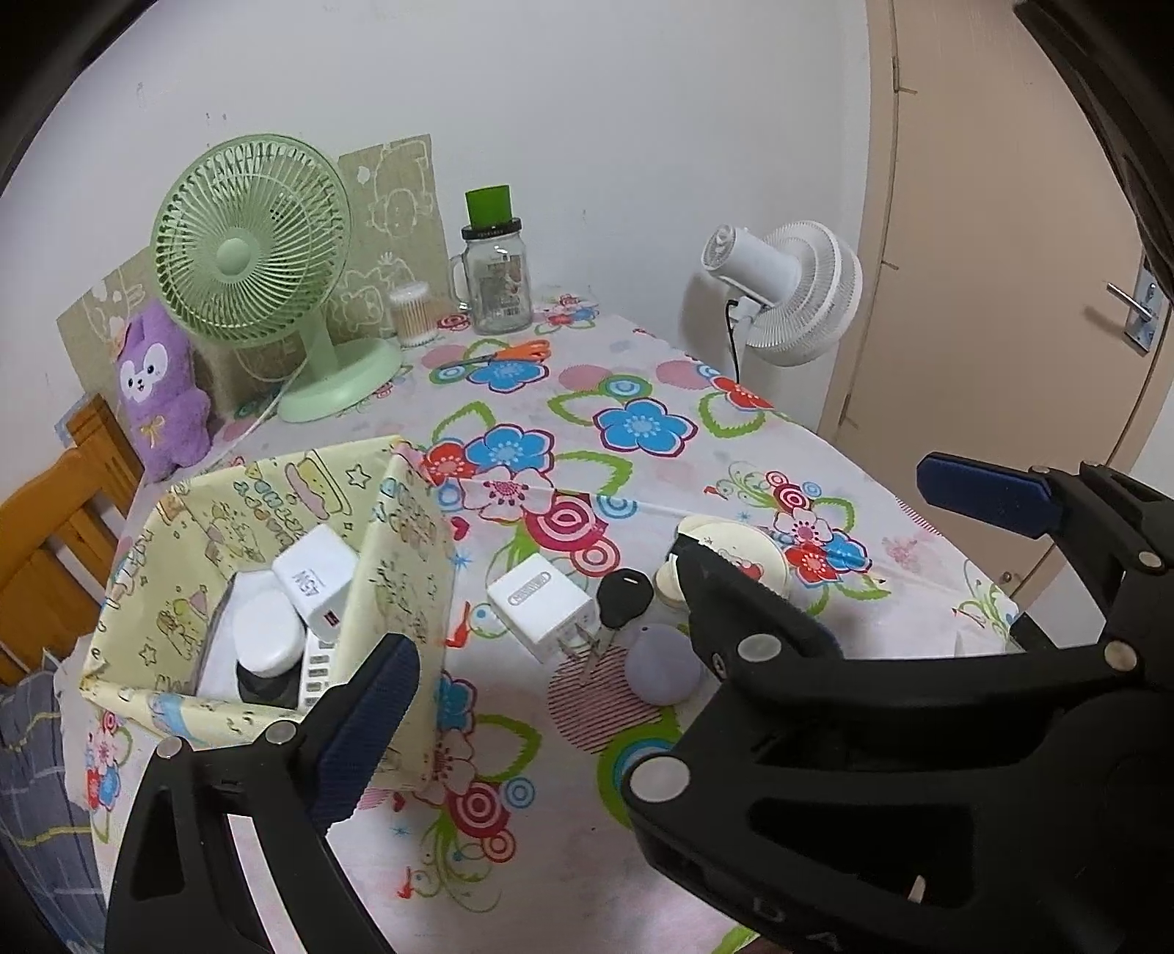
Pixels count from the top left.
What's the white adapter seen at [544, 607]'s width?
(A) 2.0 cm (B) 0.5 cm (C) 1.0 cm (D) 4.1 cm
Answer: D
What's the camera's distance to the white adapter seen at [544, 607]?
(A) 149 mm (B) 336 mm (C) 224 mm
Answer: C
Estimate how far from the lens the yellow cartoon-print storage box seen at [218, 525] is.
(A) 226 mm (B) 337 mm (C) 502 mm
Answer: A
